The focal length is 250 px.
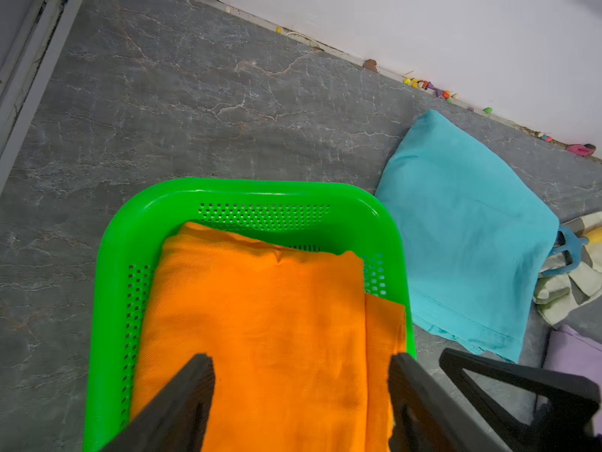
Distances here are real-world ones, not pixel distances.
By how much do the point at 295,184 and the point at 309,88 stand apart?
0.667 feet

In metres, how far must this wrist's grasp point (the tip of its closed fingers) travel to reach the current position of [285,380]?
0.17

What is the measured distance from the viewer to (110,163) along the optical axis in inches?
11.23

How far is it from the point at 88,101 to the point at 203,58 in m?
0.15

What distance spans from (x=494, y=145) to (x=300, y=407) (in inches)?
20.23

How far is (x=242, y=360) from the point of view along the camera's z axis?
0.24m

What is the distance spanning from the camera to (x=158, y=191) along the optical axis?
0.21 m

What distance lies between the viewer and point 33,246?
25.4 centimetres

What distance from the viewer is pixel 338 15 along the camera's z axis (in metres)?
0.37

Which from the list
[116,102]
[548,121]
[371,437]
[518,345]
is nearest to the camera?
[371,437]

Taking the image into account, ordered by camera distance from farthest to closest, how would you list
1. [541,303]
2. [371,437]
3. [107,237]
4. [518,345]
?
[541,303] → [518,345] → [371,437] → [107,237]

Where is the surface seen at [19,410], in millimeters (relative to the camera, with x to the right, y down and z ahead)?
(-262, 160, 232)

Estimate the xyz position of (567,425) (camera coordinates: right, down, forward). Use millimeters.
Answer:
(152, 107, 148)

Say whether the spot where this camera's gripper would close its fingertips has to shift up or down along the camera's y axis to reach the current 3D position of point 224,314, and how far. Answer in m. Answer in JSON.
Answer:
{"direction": "down", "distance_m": 0.028}

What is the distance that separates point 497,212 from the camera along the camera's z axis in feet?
1.24

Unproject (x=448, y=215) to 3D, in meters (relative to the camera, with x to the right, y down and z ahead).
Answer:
(0.209, -0.014, 0.363)

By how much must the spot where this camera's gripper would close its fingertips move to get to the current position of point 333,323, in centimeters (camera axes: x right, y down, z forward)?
(3.3, 4.0, 15.4)

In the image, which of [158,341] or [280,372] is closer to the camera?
[158,341]

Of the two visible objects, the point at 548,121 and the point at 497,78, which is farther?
the point at 548,121

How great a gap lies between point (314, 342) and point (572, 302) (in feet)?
1.67

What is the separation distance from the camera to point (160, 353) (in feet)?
0.69

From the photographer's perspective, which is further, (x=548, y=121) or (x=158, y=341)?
(x=548, y=121)

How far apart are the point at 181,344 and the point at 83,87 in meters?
0.30

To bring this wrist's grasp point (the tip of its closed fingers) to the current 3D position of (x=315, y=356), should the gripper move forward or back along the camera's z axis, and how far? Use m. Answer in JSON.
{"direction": "forward", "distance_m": 0.150}

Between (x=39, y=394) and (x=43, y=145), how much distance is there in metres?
0.24

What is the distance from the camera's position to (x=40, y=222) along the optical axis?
259mm

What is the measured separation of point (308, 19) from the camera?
379mm
